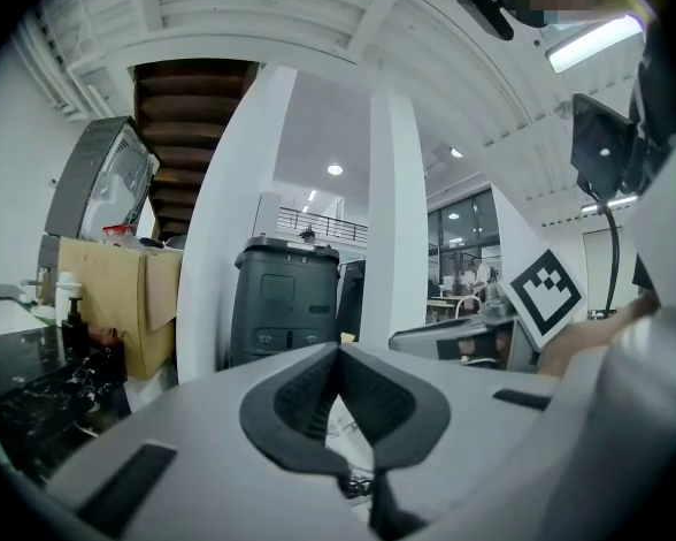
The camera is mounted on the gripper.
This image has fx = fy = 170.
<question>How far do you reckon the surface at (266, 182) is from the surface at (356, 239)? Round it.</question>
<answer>199 inches</answer>
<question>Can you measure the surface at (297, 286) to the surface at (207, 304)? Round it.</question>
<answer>18 inches</answer>
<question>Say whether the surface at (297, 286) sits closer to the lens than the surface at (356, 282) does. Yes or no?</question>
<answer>yes</answer>
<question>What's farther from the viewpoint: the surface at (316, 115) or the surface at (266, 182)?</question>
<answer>the surface at (316, 115)</answer>
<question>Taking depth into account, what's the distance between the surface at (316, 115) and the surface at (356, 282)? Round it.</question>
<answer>174 inches</answer>
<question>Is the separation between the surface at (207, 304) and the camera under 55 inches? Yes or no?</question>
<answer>yes</answer>
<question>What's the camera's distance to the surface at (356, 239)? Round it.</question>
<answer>275 inches</answer>
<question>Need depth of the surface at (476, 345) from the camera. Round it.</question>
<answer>5 inches</answer>
